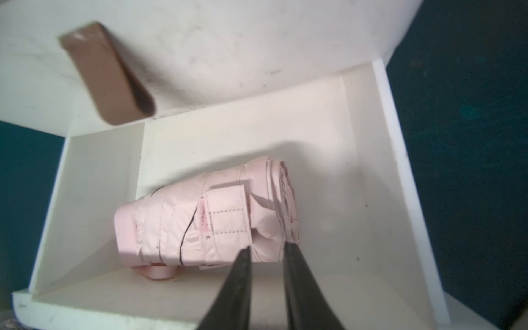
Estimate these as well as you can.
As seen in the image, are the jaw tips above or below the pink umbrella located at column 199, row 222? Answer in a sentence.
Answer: The jaw tips appear below the pink umbrella located at column 199, row 222 in the image.
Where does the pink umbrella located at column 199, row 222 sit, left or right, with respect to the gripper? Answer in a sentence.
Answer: Relative to the gripper, the pink umbrella located at column 199, row 222 is on the left.
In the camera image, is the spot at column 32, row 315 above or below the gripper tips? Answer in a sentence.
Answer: In the camera image, the spot at column 32, row 315 is below the gripper tips.
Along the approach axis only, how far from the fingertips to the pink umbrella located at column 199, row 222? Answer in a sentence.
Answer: Moving straight along its axis, the tool tip reaches the level of the pink umbrella located at column 199, row 222 after 1 in.
